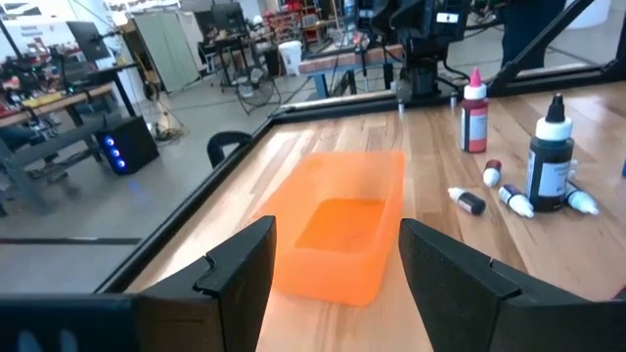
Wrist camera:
If both were the same real size, which would look smaller in the photo: the black-tipped bottle at pixel (551, 142) or the red bottle at pixel (474, 104)? -> The red bottle
If the arm drove the camera straight at either of the red bottle at pixel (474, 104) or the black-tipped bottle at pixel (551, 142) at the same speed, which would leave more time to stop before impact? -> The red bottle
If the gripper shifted slightly left, as seen from its camera, would its distance to the red bottle at pixel (474, 104) become larger or smaller? -> Larger
